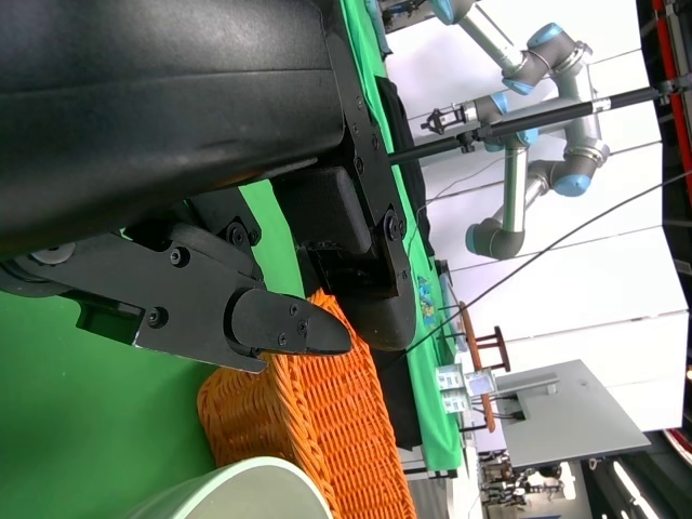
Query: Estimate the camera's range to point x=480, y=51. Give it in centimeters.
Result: 189.8 cm
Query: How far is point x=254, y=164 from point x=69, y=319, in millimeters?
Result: 188 mm
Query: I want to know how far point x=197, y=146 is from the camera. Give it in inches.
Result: 2.6 in
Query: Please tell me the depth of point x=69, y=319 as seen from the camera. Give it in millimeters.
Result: 210 mm
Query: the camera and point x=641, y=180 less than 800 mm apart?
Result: no
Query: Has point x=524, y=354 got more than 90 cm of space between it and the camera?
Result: yes
